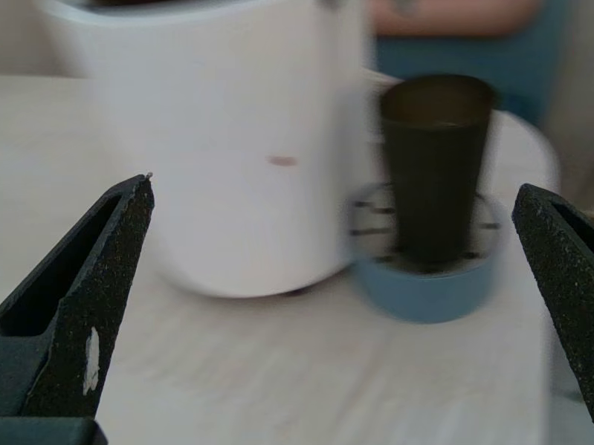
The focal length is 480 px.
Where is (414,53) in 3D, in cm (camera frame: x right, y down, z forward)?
(30.1, -43.6, 123.9)

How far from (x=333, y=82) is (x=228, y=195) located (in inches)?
4.22

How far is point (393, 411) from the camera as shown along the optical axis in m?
0.330

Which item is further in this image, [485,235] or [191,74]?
[485,235]

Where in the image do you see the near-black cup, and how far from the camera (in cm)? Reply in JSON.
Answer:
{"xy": [433, 161], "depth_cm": 30.8}

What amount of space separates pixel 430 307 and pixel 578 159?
1.189 metres

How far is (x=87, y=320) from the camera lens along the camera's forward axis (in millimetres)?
93

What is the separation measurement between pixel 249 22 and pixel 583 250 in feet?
0.741

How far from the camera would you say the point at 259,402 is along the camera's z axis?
1.145 ft

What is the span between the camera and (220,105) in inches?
11.80

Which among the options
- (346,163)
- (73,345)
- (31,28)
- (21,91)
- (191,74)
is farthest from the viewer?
(31,28)

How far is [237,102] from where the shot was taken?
0.300m

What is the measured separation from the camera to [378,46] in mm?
1244

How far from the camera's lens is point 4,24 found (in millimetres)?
1083

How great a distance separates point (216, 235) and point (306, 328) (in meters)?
0.105

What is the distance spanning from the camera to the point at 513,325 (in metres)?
0.370

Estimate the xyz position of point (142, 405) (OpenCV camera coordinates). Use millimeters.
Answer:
(-116, 137, 361)

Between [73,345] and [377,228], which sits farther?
[377,228]
